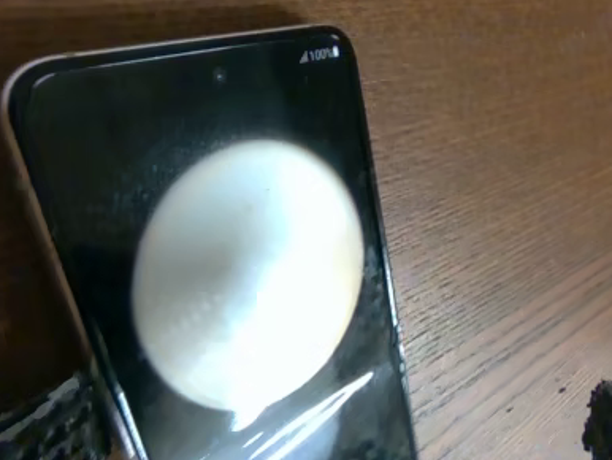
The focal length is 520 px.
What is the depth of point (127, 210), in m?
0.086
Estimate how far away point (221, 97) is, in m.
0.094
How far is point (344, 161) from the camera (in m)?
0.113
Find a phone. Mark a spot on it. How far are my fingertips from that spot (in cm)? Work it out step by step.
Where the fingertips would meet: at (354, 405), depth ≈ 9.5 cm
Phone: at (121, 113), depth ≈ 8.4 cm
Forward = object depth - fingertip depth = 8.4 - 9.5 = -1.1 cm
Right of the fingertips ≈ -3.8 cm
Down from the fingertips ≈ -5.2 cm
Distance = √(forward² + right² + down²) = √((-1.1)² + (-3.8)² + (-5.2)²) = 6.5 cm
